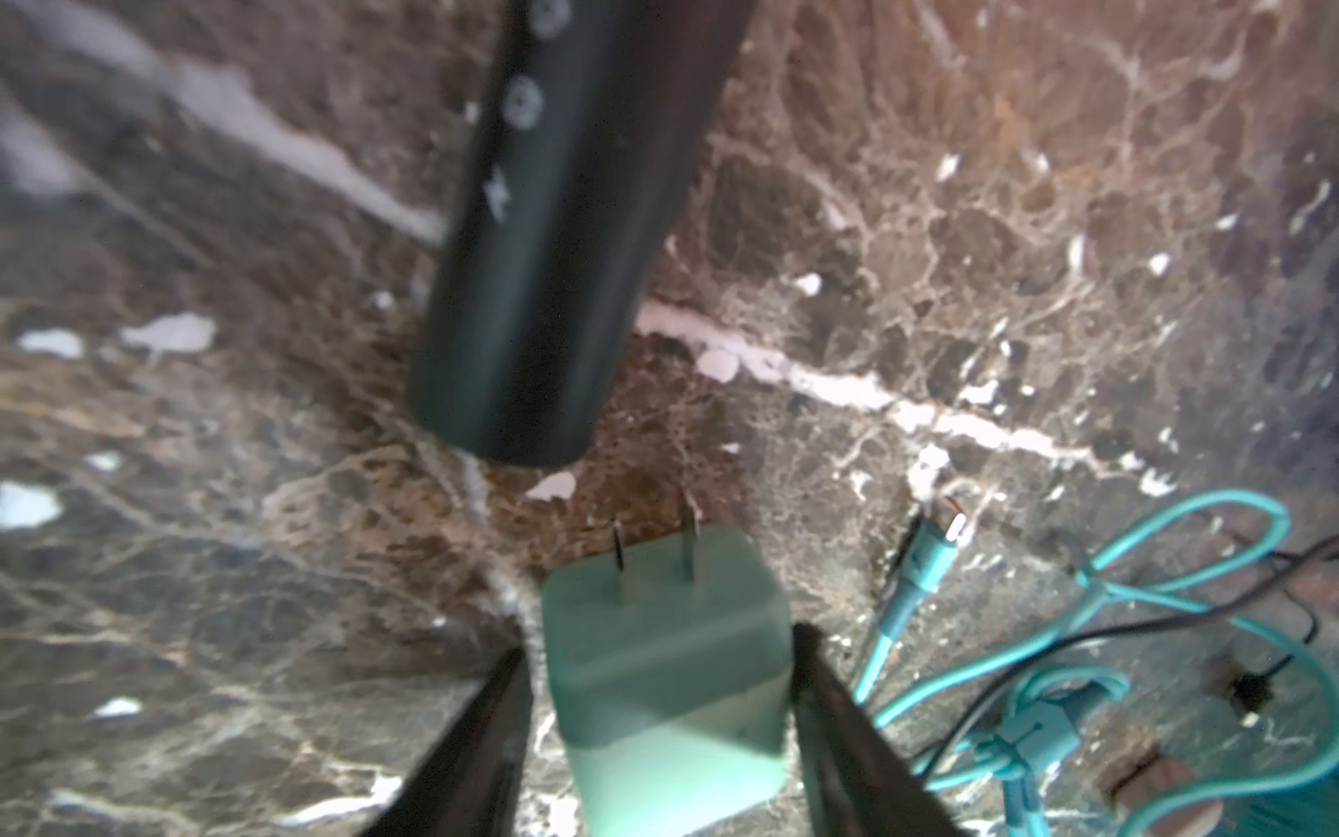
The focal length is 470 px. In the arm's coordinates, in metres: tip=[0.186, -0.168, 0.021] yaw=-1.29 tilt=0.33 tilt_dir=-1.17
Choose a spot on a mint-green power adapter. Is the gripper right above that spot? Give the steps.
Mint-green power adapter: pixel (699, 754)
Spot straight below the gripper: (658, 671)
Gap right in the image: about 0.002 m
Gap up in the image: about 0.002 m
Image right, in the arm's axes = (cos(yaw), sin(yaw)) = (cos(-1.29), sin(-1.29)) = (0.277, -0.961)
Image up, in the arm's axes = (-sin(yaw), cos(yaw)) = (0.961, 0.277)
Move = gap right * image right + gap up * image up = 0.002 * (0.277, -0.961) + 0.002 * (0.961, 0.277) = (0.002, -0.001) m
Target = tip + move = (0.186, -0.168) + (0.002, -0.001) = (0.188, -0.169) m
Distance to move = sqrt(0.002^2 + (-0.001)^2) = 0.002 m
Lined up (within 0.02 m)? 0.002 < 0.02, so yes
